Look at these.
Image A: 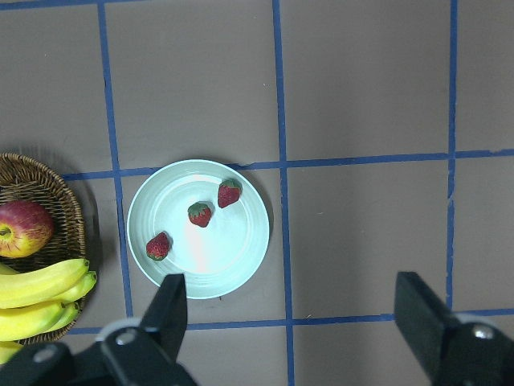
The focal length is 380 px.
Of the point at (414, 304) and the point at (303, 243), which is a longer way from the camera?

The point at (303, 243)

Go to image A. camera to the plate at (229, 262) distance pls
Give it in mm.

545 mm

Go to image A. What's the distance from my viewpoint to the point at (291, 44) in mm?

511 mm

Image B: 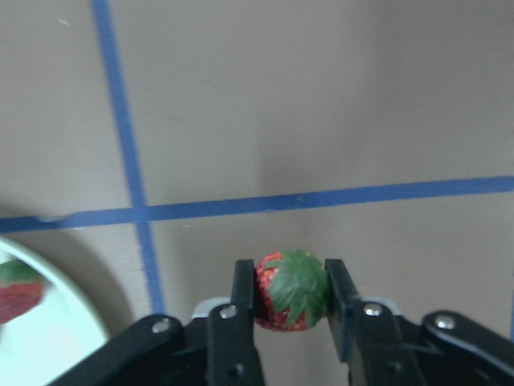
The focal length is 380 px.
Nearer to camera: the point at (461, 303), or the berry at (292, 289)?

The berry at (292, 289)

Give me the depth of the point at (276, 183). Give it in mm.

227 mm

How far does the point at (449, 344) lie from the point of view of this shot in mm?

97 mm

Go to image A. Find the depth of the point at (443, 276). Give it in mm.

553 mm

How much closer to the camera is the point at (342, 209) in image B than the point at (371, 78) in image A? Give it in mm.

286 mm

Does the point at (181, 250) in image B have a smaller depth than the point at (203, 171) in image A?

Yes

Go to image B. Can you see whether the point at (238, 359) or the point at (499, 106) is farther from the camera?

The point at (499, 106)

